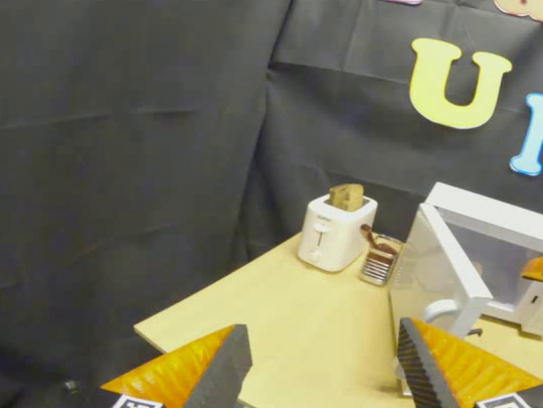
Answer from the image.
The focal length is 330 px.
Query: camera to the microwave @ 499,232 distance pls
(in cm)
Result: about 55.0 centimeters
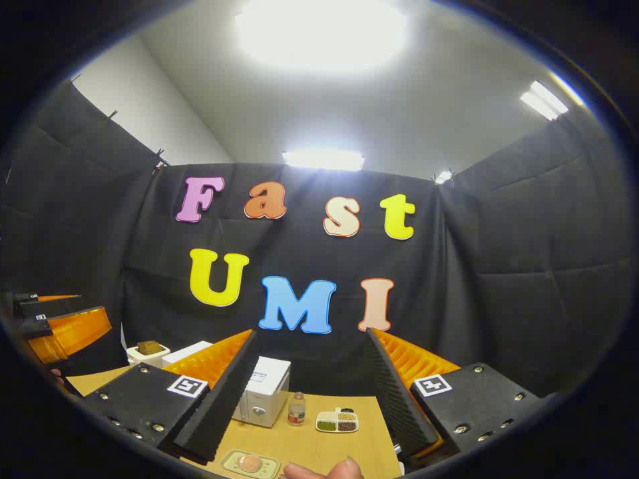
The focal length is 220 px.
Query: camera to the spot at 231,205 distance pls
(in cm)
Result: about 112.7 centimeters
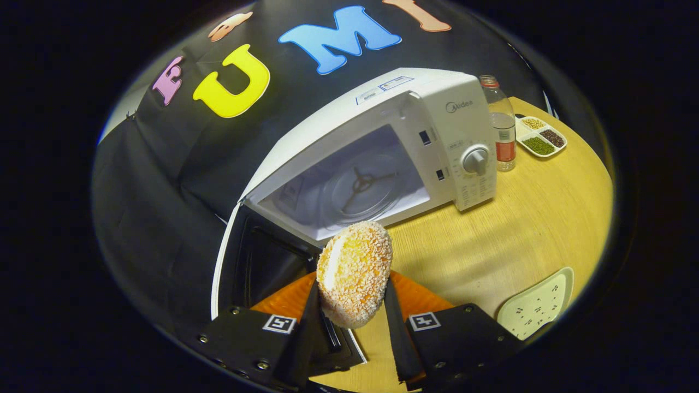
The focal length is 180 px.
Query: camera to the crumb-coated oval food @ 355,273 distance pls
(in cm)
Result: about 11.1 centimeters
